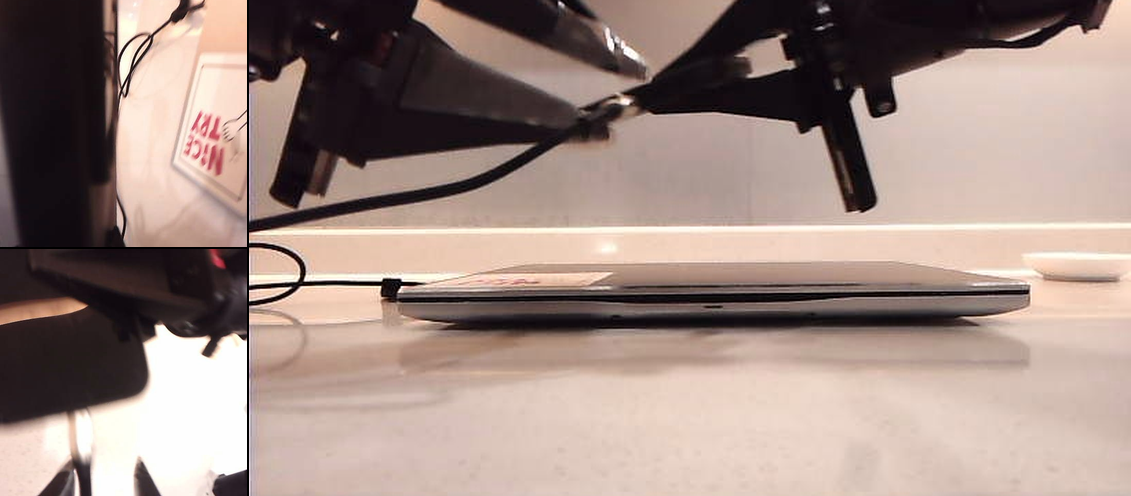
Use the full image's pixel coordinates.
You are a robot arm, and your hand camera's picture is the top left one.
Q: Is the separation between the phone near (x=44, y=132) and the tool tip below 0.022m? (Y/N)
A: N
